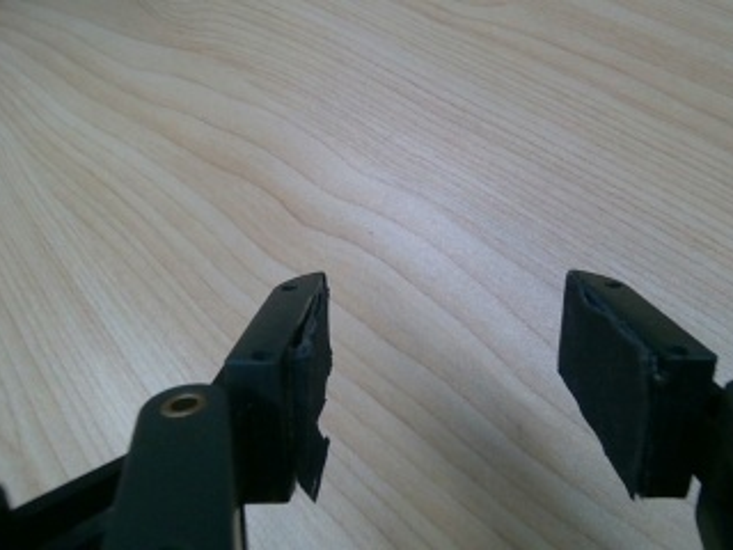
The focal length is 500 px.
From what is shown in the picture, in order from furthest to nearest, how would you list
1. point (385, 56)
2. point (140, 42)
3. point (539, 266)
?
point (140, 42) > point (385, 56) > point (539, 266)

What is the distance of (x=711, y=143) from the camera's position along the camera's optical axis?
6.06 inches

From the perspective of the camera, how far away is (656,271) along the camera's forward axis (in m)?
0.14

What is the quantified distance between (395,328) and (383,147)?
7.0cm

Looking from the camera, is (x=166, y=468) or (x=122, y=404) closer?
(x=166, y=468)

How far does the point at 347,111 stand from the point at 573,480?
0.15 m

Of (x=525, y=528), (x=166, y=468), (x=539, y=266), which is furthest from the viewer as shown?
(x=539, y=266)

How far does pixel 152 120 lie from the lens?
21.2 centimetres

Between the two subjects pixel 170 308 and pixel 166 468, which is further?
pixel 170 308

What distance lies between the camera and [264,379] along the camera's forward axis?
0.07 m

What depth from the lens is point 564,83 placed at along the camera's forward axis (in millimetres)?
178

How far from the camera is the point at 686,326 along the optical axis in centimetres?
13.0

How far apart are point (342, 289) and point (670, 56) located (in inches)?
5.80

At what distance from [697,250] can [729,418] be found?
9.7 centimetres

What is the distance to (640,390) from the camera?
0.07 meters

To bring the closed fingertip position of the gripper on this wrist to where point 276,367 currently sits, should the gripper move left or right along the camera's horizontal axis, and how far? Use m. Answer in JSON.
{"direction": "left", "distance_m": 0.030}

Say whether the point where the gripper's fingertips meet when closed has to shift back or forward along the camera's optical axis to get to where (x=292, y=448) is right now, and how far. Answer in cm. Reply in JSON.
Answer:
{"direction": "back", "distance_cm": 3.8}

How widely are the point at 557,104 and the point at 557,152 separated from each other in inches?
0.87

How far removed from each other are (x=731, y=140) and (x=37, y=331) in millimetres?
237

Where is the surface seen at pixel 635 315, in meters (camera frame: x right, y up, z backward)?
(0.043, -0.006, -0.075)

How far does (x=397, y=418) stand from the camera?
5.30 inches

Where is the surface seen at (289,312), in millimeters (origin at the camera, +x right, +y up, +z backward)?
(-13, -6, -85)

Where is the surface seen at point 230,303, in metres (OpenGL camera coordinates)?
(-0.043, -0.009, -0.162)

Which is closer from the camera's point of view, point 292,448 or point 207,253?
point 292,448

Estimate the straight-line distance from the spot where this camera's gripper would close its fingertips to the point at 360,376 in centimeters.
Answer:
4.3

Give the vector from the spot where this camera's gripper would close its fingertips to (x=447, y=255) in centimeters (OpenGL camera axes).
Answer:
(0.8, 1.3, -4.3)

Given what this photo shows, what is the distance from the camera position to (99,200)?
0.642 feet
